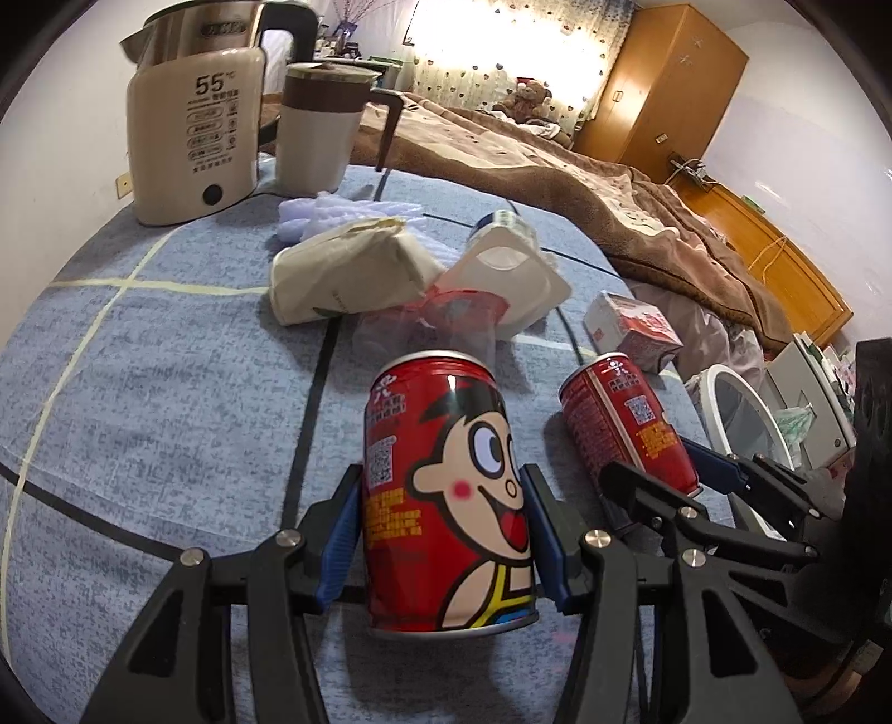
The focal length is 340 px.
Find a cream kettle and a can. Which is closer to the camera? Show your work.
Cream kettle: at (190, 157), depth ≈ 17.8 cm
Can: at (444, 516), depth ≈ 8.0 cm
Comparison: 8.0 < 17.8
Closer: can
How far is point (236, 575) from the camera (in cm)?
6.2
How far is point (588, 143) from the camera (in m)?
1.87
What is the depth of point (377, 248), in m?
0.14
